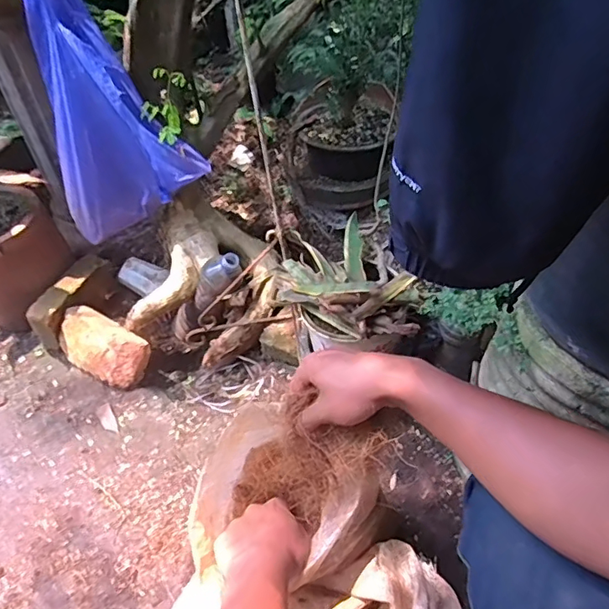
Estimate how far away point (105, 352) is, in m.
0.95
